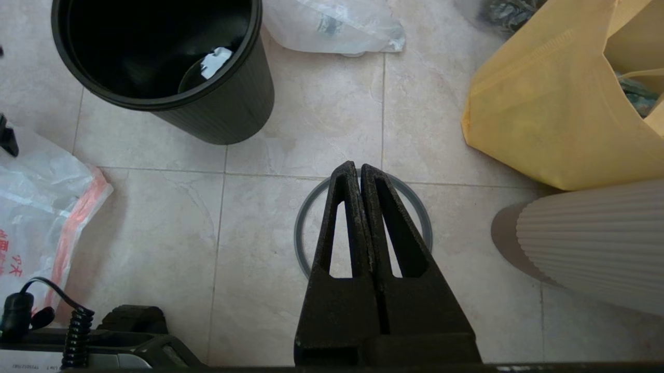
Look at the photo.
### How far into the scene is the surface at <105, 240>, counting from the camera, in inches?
About 24.7 in

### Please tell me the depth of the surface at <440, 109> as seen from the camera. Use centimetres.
About 66.1 cm

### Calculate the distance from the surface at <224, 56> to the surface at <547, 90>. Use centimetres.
About 57.5 cm

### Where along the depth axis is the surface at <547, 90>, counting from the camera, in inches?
About 18.5 in

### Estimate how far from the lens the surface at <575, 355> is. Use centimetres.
About 60.3 cm

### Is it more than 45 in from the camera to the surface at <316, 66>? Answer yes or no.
No

